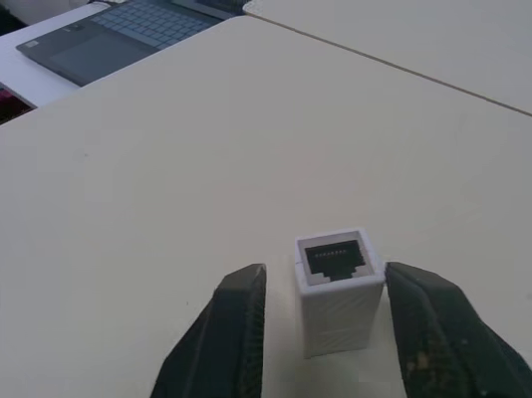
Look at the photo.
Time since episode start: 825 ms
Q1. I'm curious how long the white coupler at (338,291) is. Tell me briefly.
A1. My estimate is 3.5 cm.

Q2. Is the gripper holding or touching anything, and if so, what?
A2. The gripper's fingers are on either side of a small white block with a socket in its top, and at least the right one seems to be touching it.

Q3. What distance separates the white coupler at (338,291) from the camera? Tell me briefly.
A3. Roughly 9.5 cm from the viewpoint.

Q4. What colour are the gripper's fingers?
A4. Black

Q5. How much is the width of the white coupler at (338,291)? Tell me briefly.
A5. It measures about 2.1 cm.

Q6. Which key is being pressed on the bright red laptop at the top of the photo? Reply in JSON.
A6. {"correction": "The laptop is dark grey, not bright red, and no key is seen being pressed."}

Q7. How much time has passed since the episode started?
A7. 825 ms have passed since the episode started.

